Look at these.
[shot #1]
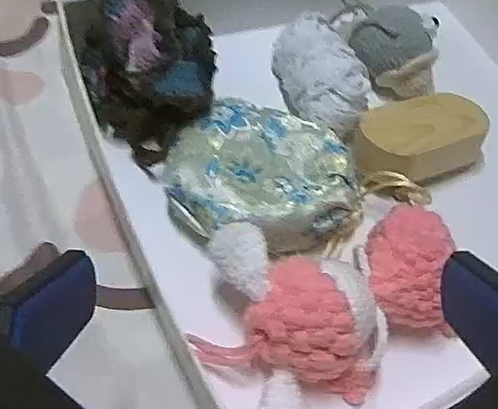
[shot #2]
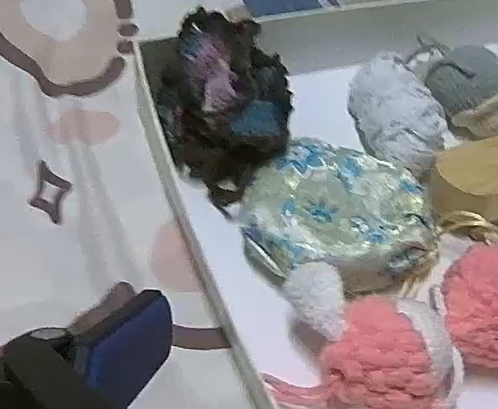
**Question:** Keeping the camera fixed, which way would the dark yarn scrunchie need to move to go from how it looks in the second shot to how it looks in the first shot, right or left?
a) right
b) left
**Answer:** b

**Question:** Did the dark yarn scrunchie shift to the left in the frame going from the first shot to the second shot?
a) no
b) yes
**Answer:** a

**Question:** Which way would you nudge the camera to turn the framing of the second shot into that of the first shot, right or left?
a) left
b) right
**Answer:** b

